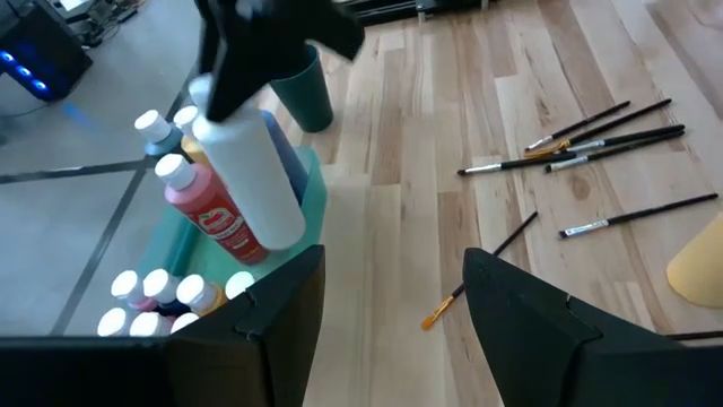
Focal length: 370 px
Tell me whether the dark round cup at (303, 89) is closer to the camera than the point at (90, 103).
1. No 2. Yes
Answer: 2.
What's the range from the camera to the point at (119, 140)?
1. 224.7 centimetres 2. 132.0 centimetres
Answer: 1.
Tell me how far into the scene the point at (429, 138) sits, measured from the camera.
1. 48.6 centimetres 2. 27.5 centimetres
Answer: 1.
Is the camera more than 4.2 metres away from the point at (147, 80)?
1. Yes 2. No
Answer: 2.
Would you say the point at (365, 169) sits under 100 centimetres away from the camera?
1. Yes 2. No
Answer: 1.
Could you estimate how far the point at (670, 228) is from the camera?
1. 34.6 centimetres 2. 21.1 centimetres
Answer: 1.
